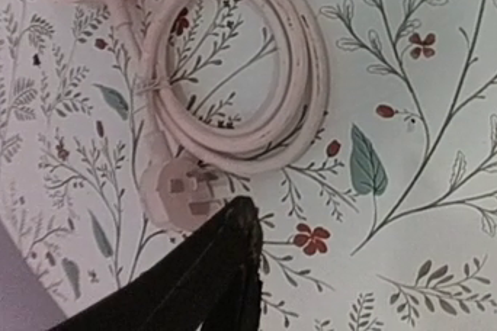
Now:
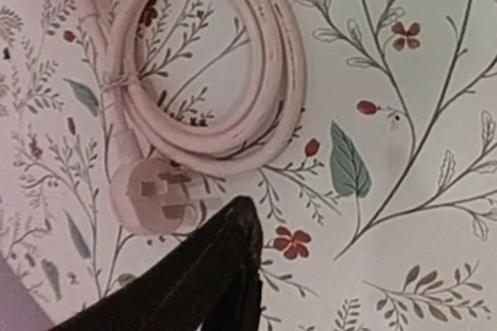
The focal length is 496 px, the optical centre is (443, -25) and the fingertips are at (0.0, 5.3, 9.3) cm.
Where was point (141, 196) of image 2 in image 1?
[170, 193]
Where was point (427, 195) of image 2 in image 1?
[440, 193]
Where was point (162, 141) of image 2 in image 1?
[191, 142]
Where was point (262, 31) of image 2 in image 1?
[289, 40]
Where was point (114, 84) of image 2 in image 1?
[146, 88]
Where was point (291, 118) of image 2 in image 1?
[314, 121]
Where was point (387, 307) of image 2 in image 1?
[399, 300]
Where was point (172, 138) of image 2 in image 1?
[200, 139]
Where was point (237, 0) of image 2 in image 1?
[266, 12]
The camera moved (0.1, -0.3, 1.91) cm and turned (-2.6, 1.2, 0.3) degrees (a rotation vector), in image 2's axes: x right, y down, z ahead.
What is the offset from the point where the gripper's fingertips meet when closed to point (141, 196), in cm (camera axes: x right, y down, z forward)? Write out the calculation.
Same point in image 1: (170, 193)
Lens distortion: too large to triangulate
Depth ≈ 17.1 cm
Right of the camera ≈ -13.0 cm
Down from the camera ≈ 9.5 cm
Offset = (right, down, depth) − fingertips = (-13.0, 9.5, 17.1) − (0.0, 5.3, 9.3) = (-13.0, 4.2, 7.8) cm
Between the fingers? no
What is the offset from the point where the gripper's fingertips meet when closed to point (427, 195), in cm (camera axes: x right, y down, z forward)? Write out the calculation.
Same point in image 1: (440, 193)
Lens distortion: large, but it has little effect on this depth
Corrected for the turn = (440, 193) rotated by (2.6, -1.2, -0.3) degrees = (431, 167)
Shift in y = 167 − 195 = -28 px
Pixels from centre = 167 − (-25) = 192 px
Depth = (focal length × move down − pixels from centre × move ahead) ÷ shift = (496 × (-0.3) − 192 × 1.91) ÷ (-28) = (-148.8 − 366.72) ÷ (-28) = -515.52 ÷ (-28) = 18.4 cm
Right of the camera ≈ -0.6 cm
Down from the camera ≈ 8.8 cm
Offset = (right, down, depth) − fingertips = (-0.6, 8.8, 18.4) − (0.0, 5.3, 9.3) = (-0.6, 3.5, 9.1) cm
Between the fingers? no
